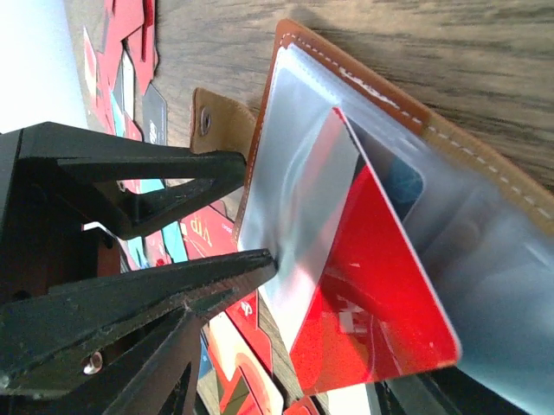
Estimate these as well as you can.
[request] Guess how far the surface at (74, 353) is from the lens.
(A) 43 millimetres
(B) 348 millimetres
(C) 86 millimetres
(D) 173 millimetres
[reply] (C)
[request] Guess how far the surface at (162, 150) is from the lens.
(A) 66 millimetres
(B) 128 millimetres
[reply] (B)
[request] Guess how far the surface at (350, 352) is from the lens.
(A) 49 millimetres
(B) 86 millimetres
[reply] (B)
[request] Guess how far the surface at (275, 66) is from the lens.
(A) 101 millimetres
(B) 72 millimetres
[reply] (A)
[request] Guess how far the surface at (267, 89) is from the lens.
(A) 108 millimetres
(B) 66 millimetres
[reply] (A)
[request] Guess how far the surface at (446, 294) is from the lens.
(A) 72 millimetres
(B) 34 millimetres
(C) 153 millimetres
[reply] (A)
